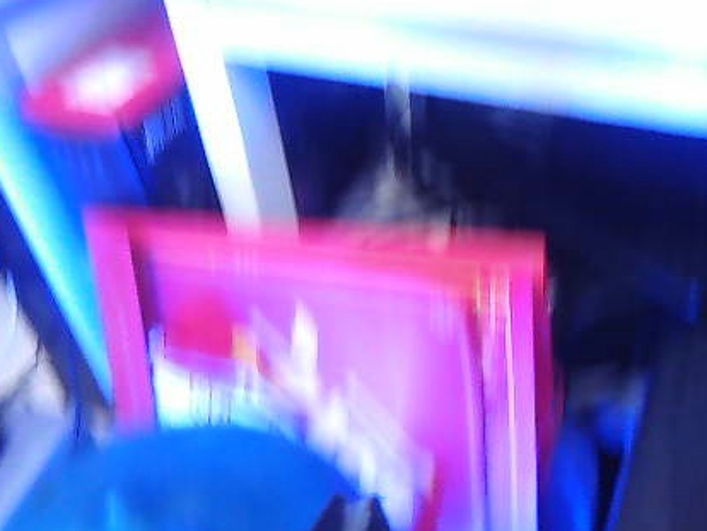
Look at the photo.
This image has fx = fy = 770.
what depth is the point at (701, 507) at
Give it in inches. It's about 16.3 inches away.
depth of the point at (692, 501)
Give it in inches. 16.5 inches, roughly.
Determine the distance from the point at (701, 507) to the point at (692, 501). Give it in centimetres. Looks like 0.6 centimetres.
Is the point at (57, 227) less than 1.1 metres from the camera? Yes.
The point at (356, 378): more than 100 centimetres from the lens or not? No.
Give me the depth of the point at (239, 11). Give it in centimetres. Roughly 55.4 centimetres.
